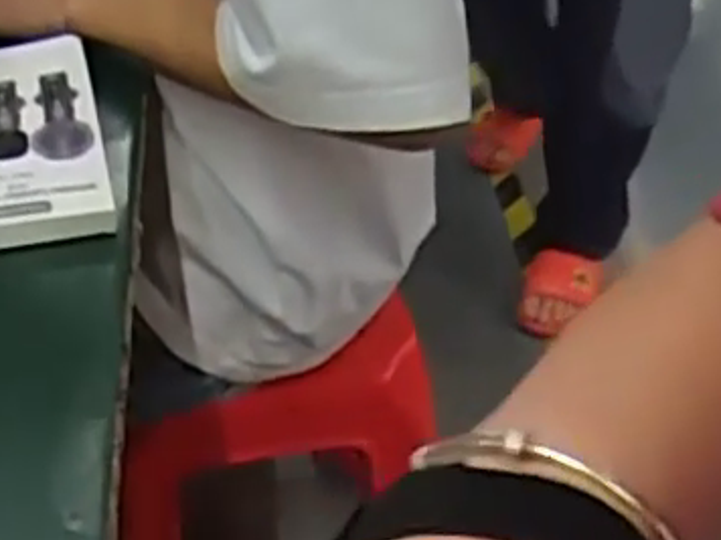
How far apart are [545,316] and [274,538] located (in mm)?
514

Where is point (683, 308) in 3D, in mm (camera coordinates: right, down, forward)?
(90, 11, 349)

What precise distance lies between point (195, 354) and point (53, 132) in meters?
0.25

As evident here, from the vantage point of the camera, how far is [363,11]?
582mm

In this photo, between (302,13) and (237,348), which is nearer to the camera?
(302,13)

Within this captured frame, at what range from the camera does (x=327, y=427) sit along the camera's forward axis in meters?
0.98

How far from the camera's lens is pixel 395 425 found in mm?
1006

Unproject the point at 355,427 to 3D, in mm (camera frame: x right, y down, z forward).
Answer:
(-5, 131, 993)

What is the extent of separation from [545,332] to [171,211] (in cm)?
92.1

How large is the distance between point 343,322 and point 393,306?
4.09 inches

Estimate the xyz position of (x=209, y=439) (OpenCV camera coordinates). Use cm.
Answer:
(-12.1, 13.6, 93.8)

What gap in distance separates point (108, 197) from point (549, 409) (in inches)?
14.31

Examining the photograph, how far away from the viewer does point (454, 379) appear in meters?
1.65

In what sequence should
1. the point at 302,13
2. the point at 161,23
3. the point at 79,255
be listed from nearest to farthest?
the point at 302,13
the point at 79,255
the point at 161,23

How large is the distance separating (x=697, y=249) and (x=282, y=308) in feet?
1.53

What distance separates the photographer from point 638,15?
1573mm

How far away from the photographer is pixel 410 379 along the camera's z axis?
1.01 m

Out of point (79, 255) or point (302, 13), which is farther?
point (79, 255)

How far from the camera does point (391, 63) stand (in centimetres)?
59.7

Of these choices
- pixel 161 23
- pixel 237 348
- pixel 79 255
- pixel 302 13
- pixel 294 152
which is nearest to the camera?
pixel 302 13

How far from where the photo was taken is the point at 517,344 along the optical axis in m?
1.74

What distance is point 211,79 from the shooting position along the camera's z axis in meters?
0.71
